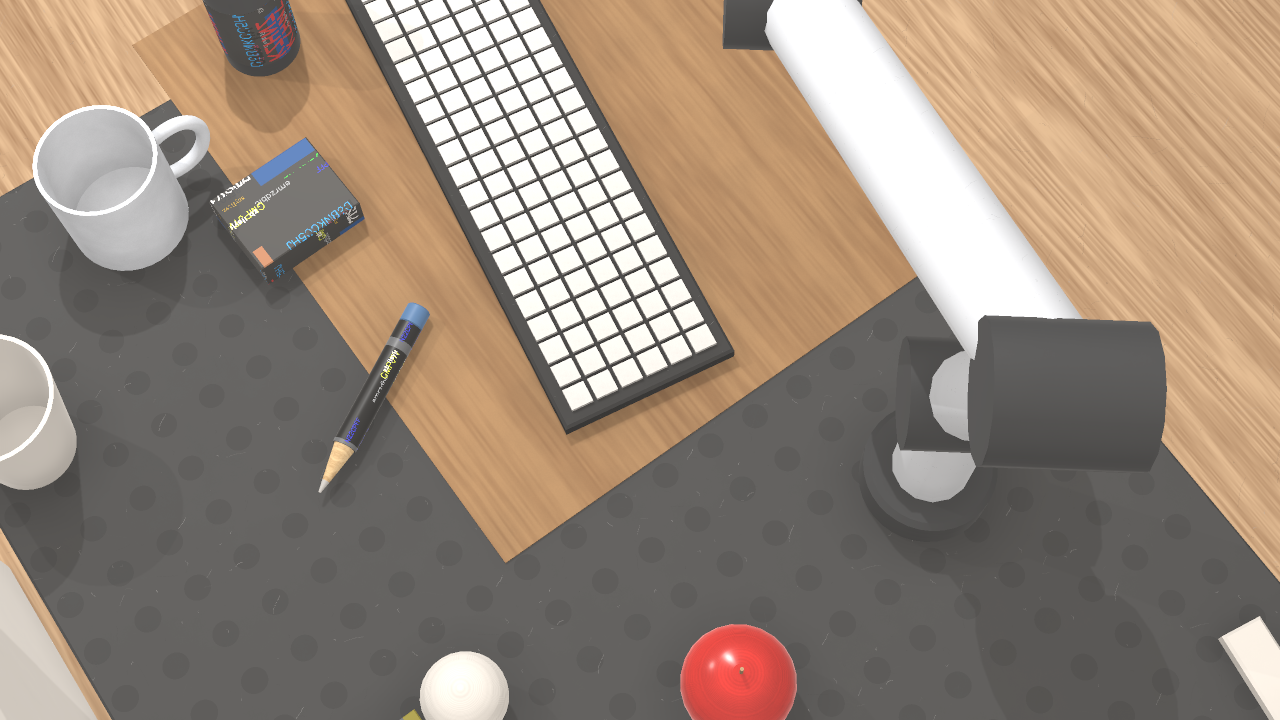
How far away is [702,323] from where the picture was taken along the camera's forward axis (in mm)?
1253

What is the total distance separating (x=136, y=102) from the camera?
204.7 cm

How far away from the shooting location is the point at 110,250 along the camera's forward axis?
4.105 feet

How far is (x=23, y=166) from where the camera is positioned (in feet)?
6.620

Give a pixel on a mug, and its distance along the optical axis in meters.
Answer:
[109,173], 1.307 meters

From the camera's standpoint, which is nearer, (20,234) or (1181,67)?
(20,234)

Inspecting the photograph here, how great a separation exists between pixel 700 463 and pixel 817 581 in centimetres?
11.3

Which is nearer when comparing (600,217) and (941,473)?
(941,473)

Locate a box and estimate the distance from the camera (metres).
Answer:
(287,210), 1.269 metres

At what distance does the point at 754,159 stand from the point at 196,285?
41.2cm

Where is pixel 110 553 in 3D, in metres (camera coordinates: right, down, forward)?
(-0.357, 0.130, 1.209)

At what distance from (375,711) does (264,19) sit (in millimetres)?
491

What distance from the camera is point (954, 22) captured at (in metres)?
2.085

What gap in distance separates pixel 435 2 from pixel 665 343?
32.3cm

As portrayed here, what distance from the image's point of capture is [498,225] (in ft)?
4.188

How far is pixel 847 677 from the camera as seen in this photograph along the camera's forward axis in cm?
117.9

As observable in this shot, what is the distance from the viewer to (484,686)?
3.688 ft

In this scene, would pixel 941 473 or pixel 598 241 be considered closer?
pixel 941 473

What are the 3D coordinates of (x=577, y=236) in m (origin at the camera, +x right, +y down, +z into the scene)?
(-0.044, -0.088, 1.273)
